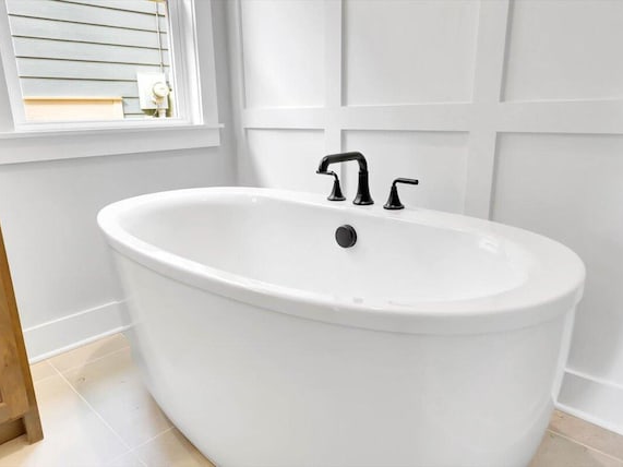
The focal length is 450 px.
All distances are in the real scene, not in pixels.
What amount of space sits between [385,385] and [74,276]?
1.61 metres

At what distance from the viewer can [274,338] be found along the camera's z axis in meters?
0.89

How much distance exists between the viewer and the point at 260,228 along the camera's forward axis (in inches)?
75.6

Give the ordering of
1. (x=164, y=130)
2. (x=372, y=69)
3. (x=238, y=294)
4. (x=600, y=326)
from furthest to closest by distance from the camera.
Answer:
(x=164, y=130)
(x=372, y=69)
(x=600, y=326)
(x=238, y=294)

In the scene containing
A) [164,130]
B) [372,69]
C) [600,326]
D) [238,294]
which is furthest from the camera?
[164,130]

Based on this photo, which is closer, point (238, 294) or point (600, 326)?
point (238, 294)

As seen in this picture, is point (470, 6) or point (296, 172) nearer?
point (470, 6)

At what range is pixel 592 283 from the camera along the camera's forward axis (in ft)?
4.57

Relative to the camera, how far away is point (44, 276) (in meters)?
1.83

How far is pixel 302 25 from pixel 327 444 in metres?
1.77

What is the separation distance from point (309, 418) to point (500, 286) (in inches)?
23.9

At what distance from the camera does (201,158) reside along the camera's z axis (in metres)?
2.35

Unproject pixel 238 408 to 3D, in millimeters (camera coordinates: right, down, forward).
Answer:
(-168, 403, 1030)

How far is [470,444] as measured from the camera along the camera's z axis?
0.83 meters

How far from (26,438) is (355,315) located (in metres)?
1.23

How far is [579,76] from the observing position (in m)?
1.31

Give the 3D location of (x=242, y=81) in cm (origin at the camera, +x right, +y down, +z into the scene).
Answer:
(-36, -80, 237)

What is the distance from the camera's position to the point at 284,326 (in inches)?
34.1

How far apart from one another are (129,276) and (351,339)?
29.2 inches

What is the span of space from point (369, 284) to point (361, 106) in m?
0.75

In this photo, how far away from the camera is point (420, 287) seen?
1.47 m

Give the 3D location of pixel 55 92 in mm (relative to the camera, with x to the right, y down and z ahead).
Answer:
(-1083, -597, 1895)

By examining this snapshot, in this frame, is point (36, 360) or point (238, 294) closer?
point (238, 294)
